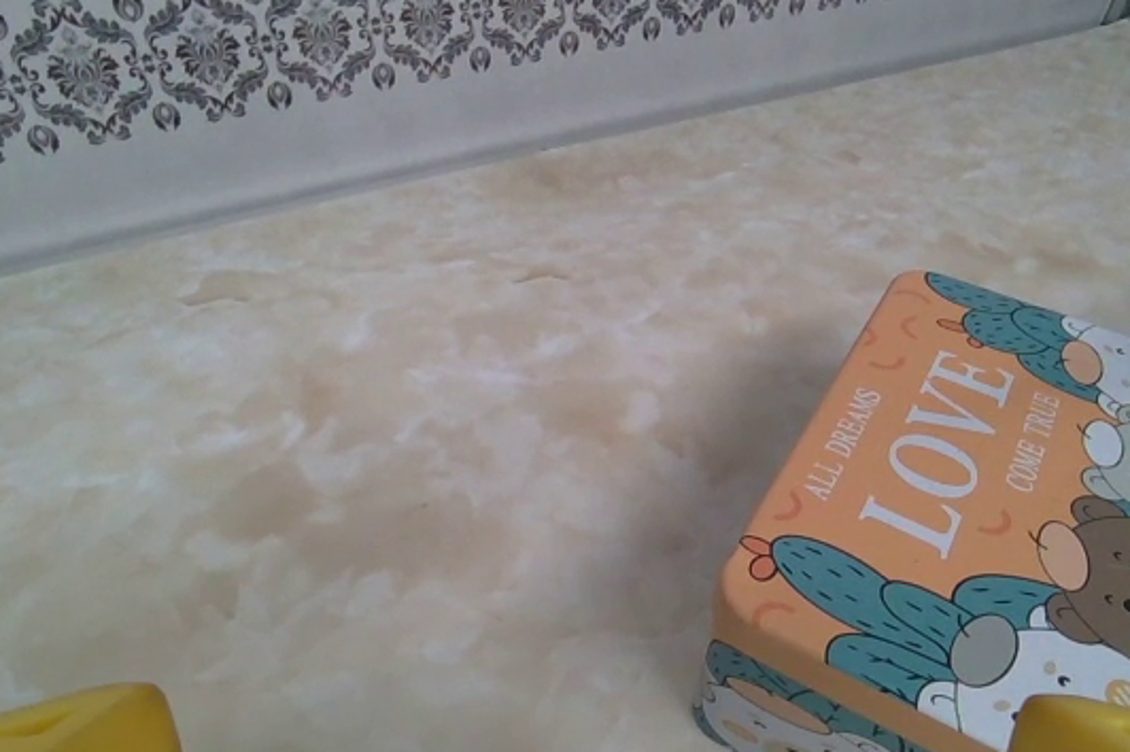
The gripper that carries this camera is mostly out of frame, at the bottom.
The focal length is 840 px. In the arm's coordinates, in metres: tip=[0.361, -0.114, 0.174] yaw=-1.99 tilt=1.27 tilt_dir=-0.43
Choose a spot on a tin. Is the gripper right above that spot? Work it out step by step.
Tin: pixel (980, 530)
Spot straight below the gripper: below the image
Error right in the image ~ 0.108 m
Error up in the image ~ 0.101 m
Image right, in the arm's axes = (cos(yaw), sin(yaw)) = (cos(-1.99), sin(-1.99)) = (-0.407, -0.913)
Image up, in the arm's axes = (-sin(yaw), cos(yaw)) = (0.913, -0.407)
Move = error right * image right + error up * image up = 0.108 * (-0.407, -0.913) + 0.101 * (0.913, -0.407) = (0.048, -0.140) m
Goal = tip + move = (0.361, -0.114) + (0.048, -0.140) = (0.409, -0.254) m
Length of the move = sqrt(0.048**2 + (-0.140)**2) = 0.148 m
Lined up (within 0.02 m)? 0.148 >= 0.02, so no
